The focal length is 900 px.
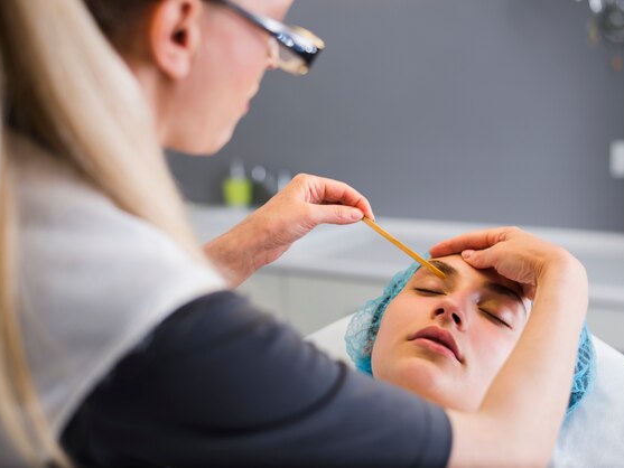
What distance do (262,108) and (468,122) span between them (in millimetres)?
782

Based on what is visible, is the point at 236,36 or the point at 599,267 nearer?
the point at 236,36

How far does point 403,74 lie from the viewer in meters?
2.88

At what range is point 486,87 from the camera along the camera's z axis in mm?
2731

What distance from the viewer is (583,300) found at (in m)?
1.04

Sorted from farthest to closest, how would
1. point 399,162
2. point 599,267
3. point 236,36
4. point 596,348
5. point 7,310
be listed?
point 399,162 > point 599,267 > point 596,348 > point 236,36 > point 7,310

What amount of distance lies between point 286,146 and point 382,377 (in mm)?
1830

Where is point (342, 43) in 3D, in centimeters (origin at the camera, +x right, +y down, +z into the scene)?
(10, -63, 297)

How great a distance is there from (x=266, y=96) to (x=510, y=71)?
2.97 ft

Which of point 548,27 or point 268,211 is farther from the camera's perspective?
point 548,27

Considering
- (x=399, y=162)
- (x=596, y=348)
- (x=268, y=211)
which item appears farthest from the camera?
(x=399, y=162)

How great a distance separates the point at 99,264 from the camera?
736 millimetres

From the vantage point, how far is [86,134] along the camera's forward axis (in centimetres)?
76

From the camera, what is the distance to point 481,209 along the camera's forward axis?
2.84 meters

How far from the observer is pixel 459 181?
2.86 m

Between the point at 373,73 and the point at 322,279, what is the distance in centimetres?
75

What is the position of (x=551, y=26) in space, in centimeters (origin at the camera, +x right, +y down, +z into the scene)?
(69, -59, 258)

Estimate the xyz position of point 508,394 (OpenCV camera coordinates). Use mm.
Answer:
(192, 157, 882)

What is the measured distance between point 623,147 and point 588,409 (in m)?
1.24

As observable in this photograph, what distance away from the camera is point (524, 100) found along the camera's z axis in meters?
2.68

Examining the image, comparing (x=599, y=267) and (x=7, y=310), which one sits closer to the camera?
(x=7, y=310)

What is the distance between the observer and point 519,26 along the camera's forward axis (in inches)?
103

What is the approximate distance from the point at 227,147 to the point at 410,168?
74 centimetres
